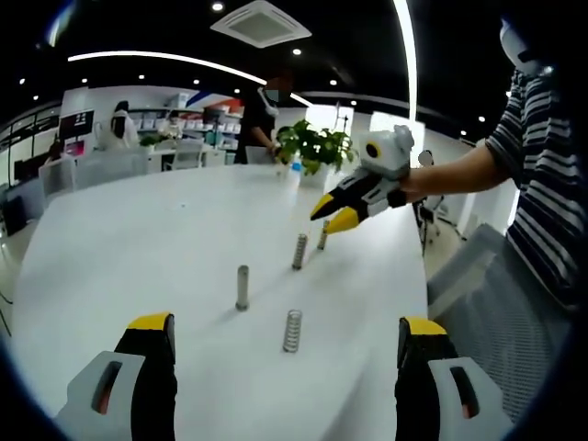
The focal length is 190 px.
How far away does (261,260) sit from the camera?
308 mm

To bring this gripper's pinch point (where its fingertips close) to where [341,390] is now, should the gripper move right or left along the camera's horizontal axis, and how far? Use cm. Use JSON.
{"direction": "right", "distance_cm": 4.3}

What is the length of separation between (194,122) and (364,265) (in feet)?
16.57

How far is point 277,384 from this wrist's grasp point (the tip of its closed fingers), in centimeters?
8.3

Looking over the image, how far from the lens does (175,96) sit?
129.13 inches

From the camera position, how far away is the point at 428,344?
0.202 ft

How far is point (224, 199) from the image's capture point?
55.9 centimetres

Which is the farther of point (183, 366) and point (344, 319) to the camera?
point (344, 319)

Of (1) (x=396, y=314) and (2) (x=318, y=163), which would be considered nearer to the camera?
(1) (x=396, y=314)

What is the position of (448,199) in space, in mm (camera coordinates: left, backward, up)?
(-3860, -3555, 672)

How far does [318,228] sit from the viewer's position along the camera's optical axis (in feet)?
1.53

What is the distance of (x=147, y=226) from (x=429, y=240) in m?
3.66

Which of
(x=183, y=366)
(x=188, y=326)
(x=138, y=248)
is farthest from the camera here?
(x=138, y=248)

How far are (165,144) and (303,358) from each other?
132.00 inches

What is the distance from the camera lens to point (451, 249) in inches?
99.66

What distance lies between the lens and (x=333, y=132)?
33.23 inches

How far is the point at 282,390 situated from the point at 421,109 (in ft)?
16.55

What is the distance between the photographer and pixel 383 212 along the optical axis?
727 mm

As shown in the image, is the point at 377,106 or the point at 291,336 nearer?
the point at 291,336

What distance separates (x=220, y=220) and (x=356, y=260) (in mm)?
305

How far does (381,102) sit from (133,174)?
5158mm

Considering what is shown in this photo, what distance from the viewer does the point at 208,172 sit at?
0.96 meters

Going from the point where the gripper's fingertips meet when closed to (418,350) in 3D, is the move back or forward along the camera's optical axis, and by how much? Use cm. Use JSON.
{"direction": "back", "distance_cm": 5.5}

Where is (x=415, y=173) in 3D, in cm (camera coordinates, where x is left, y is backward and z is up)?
(-20.6, -26.4, 8.9)

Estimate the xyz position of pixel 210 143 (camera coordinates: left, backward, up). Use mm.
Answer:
(1607, -3425, 1681)

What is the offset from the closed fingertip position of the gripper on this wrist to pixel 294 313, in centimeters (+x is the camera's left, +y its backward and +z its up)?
(-0.1, -9.9, -4.4)

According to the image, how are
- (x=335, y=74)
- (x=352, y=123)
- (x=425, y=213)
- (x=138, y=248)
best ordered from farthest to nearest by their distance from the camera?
(x=352, y=123), (x=335, y=74), (x=425, y=213), (x=138, y=248)
